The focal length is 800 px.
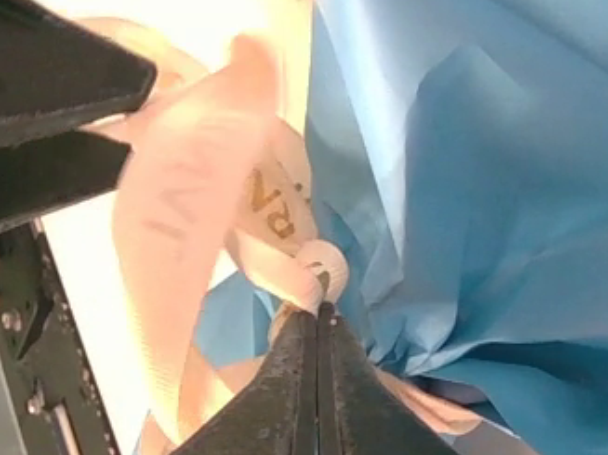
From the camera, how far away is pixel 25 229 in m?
0.479

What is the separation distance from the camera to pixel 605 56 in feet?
0.418

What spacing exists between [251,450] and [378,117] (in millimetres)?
61

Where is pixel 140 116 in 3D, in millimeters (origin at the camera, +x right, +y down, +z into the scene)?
(-38, -26, 187)

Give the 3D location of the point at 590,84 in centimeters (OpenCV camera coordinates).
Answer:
(4.7, -2.3, 13.0)

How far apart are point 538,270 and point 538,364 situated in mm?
20

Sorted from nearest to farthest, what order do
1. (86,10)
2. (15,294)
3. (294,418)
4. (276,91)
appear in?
(294,418), (276,91), (86,10), (15,294)

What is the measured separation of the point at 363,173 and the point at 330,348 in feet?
0.122

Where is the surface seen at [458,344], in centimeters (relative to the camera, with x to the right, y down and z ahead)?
(3.0, 2.3, 15.5)

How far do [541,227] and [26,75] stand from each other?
0.118m

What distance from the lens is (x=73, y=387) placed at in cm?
44.5

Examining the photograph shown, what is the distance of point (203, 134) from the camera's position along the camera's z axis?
16.0 centimetres

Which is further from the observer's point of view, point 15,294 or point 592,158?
point 15,294

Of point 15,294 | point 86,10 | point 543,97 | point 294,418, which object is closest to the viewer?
point 294,418

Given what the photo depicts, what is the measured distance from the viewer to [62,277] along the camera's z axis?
1.481 ft

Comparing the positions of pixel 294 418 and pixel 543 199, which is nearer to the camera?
pixel 294 418

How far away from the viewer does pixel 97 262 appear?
40.8 centimetres

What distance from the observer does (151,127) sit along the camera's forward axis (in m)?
0.168

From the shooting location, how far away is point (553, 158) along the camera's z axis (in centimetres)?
13.8

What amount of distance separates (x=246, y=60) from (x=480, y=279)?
0.066 m

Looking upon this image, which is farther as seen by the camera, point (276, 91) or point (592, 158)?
point (276, 91)

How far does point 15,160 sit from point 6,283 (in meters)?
0.295

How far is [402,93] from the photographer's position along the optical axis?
12.2 cm
